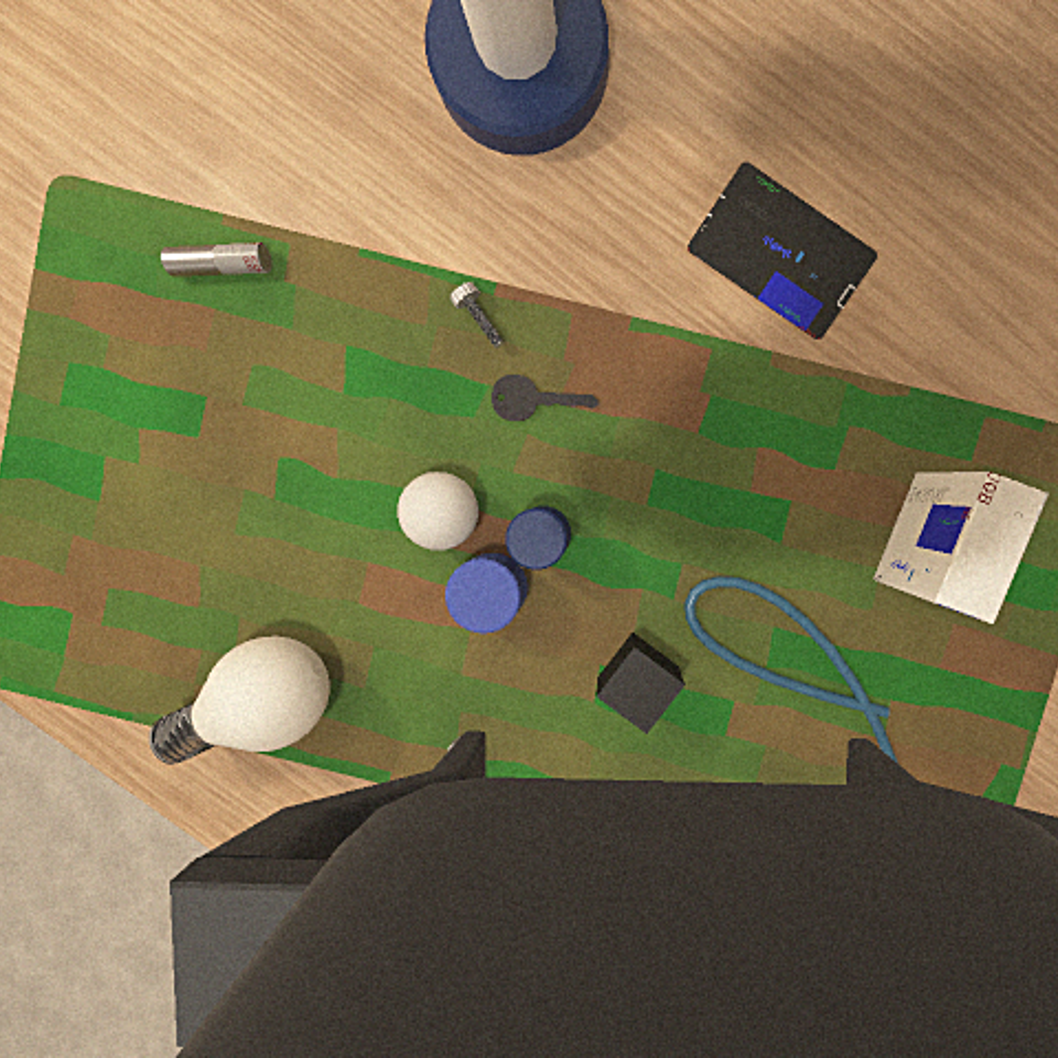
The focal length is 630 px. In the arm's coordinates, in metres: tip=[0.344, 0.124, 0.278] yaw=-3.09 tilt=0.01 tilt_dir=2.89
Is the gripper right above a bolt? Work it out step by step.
Bolt: pixel (468, 300)
Going straight down, the gripper lands at: (632, 591)
Gap right in the picture ≈ -0.087 m
Gap up in the picture ≈ 0.152 m
Picture right, in the arm's axes = (cos(yaw), sin(yaw)) = (cos(-3.09), sin(-3.09)) = (-0.999, -0.052)
Picture up, in the arm's axes = (-sin(yaw), cos(yaw)) = (0.052, -0.999)
Move = gap right × picture right + gap up × picture up = -0.087 × (-0.999, -0.052) + 0.152 × (0.052, -0.999) = (0.095, -0.147) m
New position = tip + move = (0.344, 0.124) + (0.095, -0.147) = (0.439, -0.023) m
Distance to move = √(0.095² + (-0.147)²) = 0.175 m
Lined up (within 0.02 m)? 0.175 ≥ 0.02, so no
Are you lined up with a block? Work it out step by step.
Block: pixel (640, 682)
Going straight down, the gripper lands at: (632, 591)
Gap right in the picture ≈ 0.004 m
Gap up in the picture ≈ -0.040 m
Picture right, in the arm's axes = (cos(yaw), sin(yaw)) = (cos(-3.09), sin(-3.09)) = (-0.999, -0.052)
Picture up, in the arm's axes = (-sin(yaw), cos(yaw)) = (0.052, -0.999)
Move = gap right × picture right + gap up × picture up = 0.004 × (-0.999, -0.052) + (-0.040) × (0.052, -0.999) = (-0.006, 0.040) m
New position = tip + move = (0.344, 0.124) + (-0.006, 0.040) = (0.338, 0.164) m
Distance to move = √((-0.006)² + 0.040²) = 0.040 m
Lined up (within 0.02 m)? 0.040 ≥ 0.02, so no
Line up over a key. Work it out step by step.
Key: pixel (530, 397)
Going straight down, the gripper lands at: (632, 591)
Gap right in the picture ≈ -0.056 m
Gap up in the picture ≈ 0.103 m
Picture right, in the arm's axes = (cos(yaw), sin(yaw)) = (cos(-3.09), sin(-3.09)) = (-0.999, -0.052)
Picture up, in the arm's axes = (-sin(yaw), cos(yaw)) = (0.052, -0.999)
Move = gap right × picture right + gap up × picture up = -0.056 × (-0.999, -0.052) + 0.103 × (0.052, -0.999) = (0.061, -0.100) m
New position = tip + move = (0.344, 0.124) + (0.061, -0.100) = (0.405, 0.024) m
Distance to move = √(0.061² + (-0.100)²) = 0.117 m
Lined up to begin with (within 0.02 m)? 0.117 ≥ 0.02, so no
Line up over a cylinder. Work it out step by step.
Cylinder: pixel (538, 536)
Going straight down, the gripper lands at: (632, 591)
Gap right in the picture ≈ -0.047 m
Gap up in the picture ≈ 0.032 m
Picture right, in the arm's axes = (cos(yaw), sin(yaw)) = (cos(-3.09), sin(-3.09)) = (-0.999, -0.052)
Picture up, in the arm's axes = (-sin(yaw), cos(yaw)) = (0.052, -0.999)
Move = gap right × picture right + gap up × picture up = -0.047 × (-0.999, -0.052) + 0.032 × (0.052, -0.999) = (0.049, -0.030) m
New position = tip + move = (0.344, 0.124) + (0.049, -0.030) = (0.393, 0.094) m
Distance to move = √(0.049² + (-0.030)²) = 0.057 m
Lined up to begin with (within 0.02 m)? 0.057 ≥ 0.02, so no
